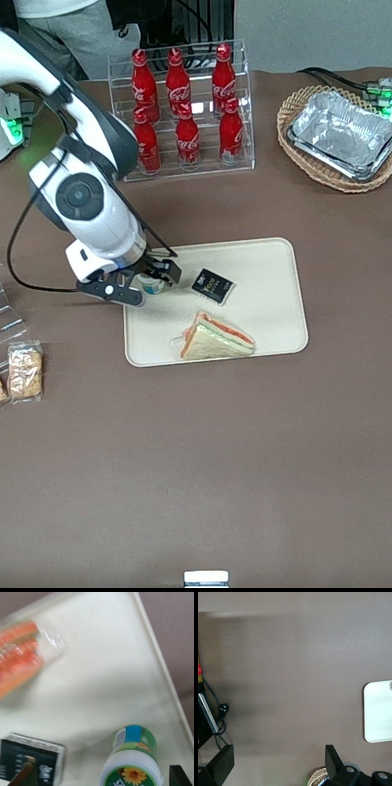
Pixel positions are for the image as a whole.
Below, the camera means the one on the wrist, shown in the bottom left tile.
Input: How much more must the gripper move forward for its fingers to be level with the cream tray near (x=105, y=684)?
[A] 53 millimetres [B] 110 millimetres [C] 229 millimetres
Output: [B]
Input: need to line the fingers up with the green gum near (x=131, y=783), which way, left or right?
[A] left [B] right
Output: [B]
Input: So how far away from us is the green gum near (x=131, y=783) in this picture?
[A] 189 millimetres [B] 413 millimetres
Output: [A]
